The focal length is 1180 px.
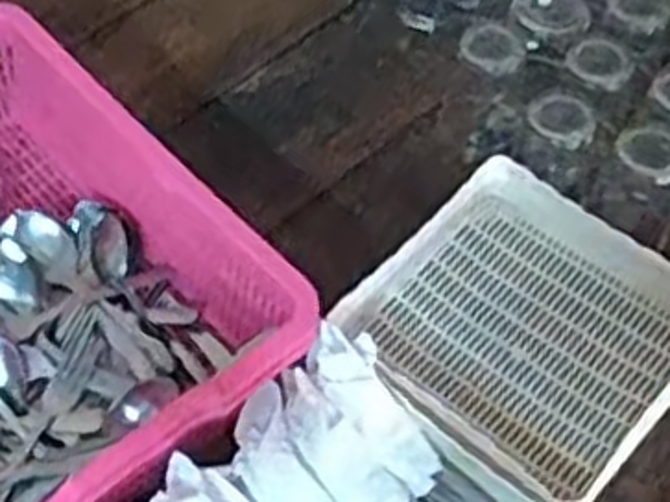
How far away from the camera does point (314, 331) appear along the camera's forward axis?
2.539 feet

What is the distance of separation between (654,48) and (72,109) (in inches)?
18.03

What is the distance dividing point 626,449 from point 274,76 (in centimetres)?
43.4

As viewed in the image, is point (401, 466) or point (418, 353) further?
point (418, 353)

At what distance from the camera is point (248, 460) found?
75.4 cm

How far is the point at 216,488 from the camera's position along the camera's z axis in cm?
73.5

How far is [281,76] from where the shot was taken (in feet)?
3.330

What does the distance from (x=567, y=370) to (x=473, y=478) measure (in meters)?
0.130

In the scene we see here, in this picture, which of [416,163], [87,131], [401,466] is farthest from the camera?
[416,163]

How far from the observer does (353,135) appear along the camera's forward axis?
1.017 metres

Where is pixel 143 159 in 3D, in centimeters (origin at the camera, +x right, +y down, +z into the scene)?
(-13.6, -6.5, 83.2)

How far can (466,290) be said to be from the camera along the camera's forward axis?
90.7 cm

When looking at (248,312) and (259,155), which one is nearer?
(248,312)

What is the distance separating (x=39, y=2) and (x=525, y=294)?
51.7 cm

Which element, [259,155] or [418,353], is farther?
[259,155]

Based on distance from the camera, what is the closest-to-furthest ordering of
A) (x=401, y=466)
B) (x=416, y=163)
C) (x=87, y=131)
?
(x=401, y=466) → (x=87, y=131) → (x=416, y=163)

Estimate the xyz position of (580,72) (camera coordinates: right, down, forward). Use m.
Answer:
(0.189, -0.138, 0.931)

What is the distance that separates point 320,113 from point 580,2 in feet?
0.769

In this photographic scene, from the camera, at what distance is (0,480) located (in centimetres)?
74.8

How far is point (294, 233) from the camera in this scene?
945mm

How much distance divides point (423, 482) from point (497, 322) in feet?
0.519

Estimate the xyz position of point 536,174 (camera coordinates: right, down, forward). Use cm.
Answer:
(15.8, -6.0, 94.3)

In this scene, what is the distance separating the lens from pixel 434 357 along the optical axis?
34.40 inches
